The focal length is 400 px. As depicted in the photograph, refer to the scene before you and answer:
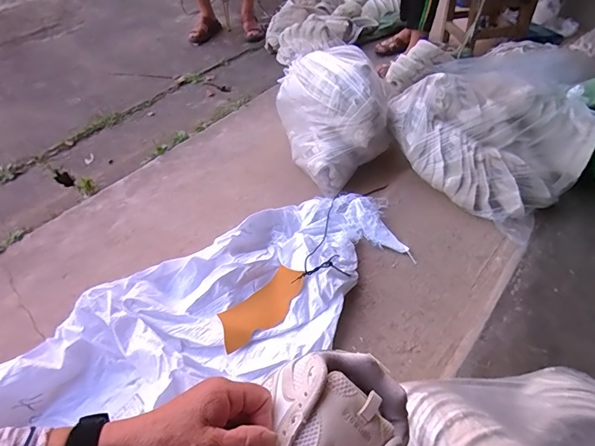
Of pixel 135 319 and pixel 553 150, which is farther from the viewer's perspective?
pixel 553 150

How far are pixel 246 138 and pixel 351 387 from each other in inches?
51.16

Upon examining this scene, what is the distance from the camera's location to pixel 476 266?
0.998 metres

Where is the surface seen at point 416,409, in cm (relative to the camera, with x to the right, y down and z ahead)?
(18.3, 28.8, 61.5)

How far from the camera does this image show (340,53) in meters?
1.323

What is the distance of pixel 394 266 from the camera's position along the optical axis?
100.7 cm

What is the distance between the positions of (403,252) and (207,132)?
962 mm

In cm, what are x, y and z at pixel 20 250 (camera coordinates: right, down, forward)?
(-81.6, 8.1, 117.1)

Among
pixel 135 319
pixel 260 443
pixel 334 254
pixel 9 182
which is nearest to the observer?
pixel 260 443

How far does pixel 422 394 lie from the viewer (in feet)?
2.072

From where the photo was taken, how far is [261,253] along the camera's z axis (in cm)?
103.5

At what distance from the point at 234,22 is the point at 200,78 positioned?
71.4 centimetres

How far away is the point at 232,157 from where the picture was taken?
143.2cm

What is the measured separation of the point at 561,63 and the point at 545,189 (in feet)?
2.193

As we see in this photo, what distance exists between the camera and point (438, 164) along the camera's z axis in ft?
3.663

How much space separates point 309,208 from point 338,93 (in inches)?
13.98

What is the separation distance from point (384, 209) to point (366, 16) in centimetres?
140.9

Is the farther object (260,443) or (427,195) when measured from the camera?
(427,195)

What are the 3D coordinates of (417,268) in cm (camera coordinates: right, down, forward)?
(30.2, 11.5, 100.2)

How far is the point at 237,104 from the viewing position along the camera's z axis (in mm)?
1759

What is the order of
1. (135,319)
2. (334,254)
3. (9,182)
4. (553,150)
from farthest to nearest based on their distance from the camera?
(9,182), (553,150), (334,254), (135,319)

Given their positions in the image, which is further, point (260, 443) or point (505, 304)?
point (505, 304)

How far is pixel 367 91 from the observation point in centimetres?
117.0
